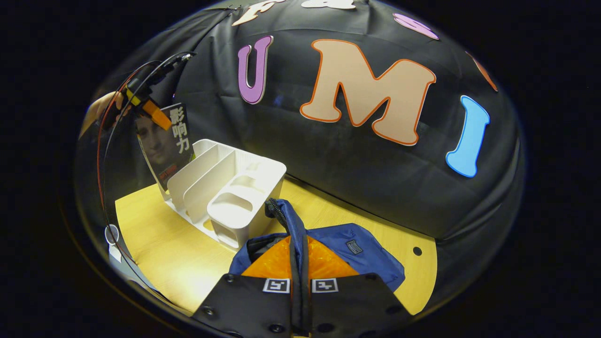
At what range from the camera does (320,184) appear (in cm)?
59.1

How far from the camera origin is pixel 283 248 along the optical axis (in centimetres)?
11.3

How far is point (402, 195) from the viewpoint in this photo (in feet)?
1.49

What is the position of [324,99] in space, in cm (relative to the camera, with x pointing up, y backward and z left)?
(24.0, -38.2, -6.7)

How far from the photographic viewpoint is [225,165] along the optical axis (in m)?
0.41

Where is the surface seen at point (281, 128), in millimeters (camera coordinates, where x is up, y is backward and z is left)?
(172, -495, 68)

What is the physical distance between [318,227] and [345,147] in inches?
12.23

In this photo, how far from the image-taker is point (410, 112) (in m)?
0.31

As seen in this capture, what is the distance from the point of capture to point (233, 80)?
43.3 cm

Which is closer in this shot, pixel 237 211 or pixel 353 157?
pixel 237 211

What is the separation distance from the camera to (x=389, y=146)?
1.288 feet

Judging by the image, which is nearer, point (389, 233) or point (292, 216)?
point (292, 216)

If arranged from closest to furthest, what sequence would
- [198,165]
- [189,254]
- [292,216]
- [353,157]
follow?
[292,216] → [189,254] → [198,165] → [353,157]

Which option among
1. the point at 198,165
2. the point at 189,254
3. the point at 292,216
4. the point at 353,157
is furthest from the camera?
the point at 353,157

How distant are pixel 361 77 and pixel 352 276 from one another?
0.45 meters

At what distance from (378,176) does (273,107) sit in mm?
438

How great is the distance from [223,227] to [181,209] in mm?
220

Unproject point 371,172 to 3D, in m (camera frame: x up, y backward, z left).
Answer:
(0.002, -0.467, -0.237)

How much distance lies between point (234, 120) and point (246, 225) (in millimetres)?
500

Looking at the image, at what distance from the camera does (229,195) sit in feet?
0.98

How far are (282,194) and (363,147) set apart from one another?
1.175 feet

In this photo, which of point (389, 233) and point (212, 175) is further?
point (389, 233)

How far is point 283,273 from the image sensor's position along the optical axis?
7.7 cm
